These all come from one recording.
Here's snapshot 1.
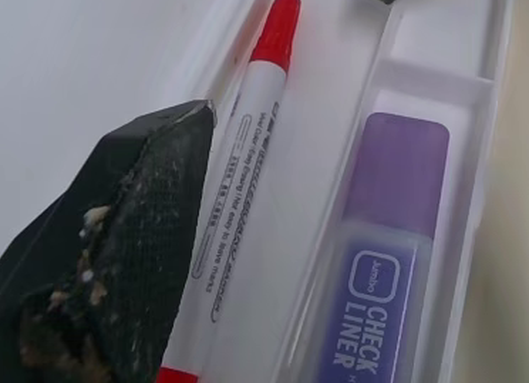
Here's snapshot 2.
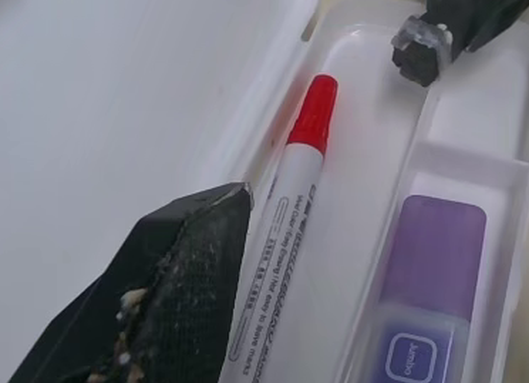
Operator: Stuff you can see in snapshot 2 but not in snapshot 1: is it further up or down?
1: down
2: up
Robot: 2
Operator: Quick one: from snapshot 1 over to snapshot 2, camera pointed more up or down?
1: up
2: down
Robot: 1
